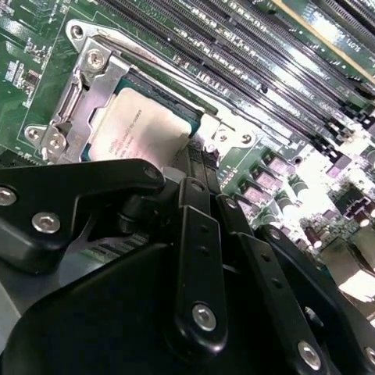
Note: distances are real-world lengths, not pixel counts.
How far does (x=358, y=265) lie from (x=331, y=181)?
4.9 cm

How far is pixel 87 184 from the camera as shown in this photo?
0.088m

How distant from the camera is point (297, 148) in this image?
165 mm

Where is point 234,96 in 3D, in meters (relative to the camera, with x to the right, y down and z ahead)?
(0.022, -0.043, 0.148)

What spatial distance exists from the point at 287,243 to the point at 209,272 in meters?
0.052

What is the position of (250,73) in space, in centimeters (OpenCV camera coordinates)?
(2.9, -5.2, 14.3)

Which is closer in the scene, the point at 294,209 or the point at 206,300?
the point at 206,300

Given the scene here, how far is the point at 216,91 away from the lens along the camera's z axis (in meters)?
0.147

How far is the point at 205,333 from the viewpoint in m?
0.060

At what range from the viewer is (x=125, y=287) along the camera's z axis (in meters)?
0.069

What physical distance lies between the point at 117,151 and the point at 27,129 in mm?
48

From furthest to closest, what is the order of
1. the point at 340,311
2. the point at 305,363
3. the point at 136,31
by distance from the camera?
the point at 136,31, the point at 340,311, the point at 305,363

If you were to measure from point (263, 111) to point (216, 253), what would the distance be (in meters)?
0.093

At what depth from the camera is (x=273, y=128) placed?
158mm

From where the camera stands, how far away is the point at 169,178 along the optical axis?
0.409 ft

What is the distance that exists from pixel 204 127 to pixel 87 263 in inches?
4.50

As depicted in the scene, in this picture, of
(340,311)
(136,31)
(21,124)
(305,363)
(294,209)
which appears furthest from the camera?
(294,209)

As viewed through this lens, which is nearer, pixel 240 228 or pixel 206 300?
pixel 206 300

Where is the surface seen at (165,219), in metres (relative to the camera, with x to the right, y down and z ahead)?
(-0.008, 0.011, 0.109)

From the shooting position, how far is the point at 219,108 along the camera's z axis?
151mm

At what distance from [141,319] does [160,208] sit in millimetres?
49

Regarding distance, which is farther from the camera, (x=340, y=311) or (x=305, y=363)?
(x=340, y=311)

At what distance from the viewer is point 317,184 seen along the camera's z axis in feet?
0.583
